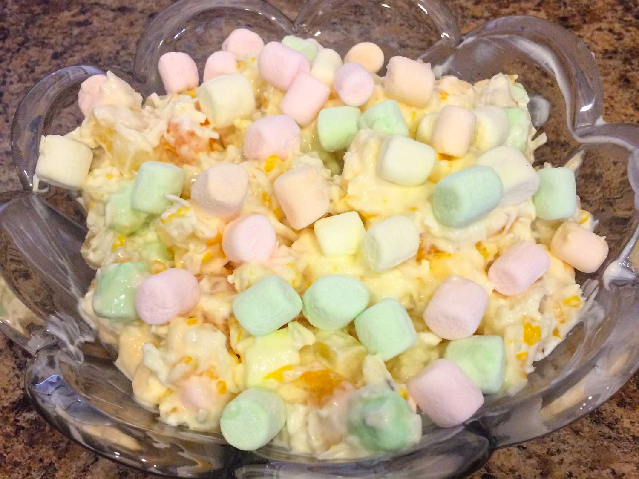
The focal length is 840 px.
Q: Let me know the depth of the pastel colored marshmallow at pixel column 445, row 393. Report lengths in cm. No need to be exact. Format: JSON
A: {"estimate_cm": 16}
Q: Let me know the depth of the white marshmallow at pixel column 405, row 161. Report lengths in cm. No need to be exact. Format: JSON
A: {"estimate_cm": 18}
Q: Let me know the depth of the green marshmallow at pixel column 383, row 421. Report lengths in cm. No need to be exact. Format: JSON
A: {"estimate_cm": 15}
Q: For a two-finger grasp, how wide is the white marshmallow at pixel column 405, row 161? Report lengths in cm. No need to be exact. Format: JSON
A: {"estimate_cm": 1}
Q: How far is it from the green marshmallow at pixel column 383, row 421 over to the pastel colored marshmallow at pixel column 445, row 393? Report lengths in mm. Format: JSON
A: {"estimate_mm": 15}
